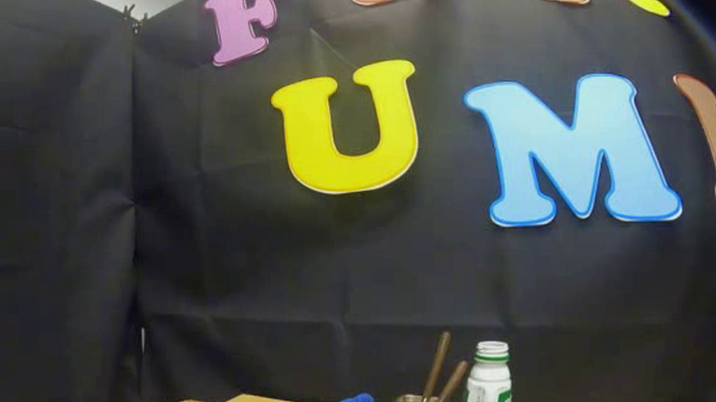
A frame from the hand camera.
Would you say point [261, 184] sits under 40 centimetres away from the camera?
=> No.
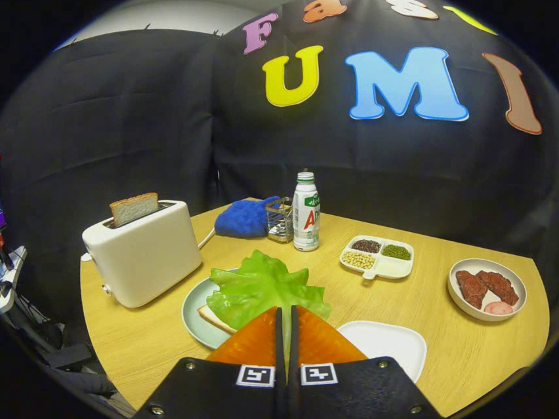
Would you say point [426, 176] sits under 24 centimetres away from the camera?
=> No.
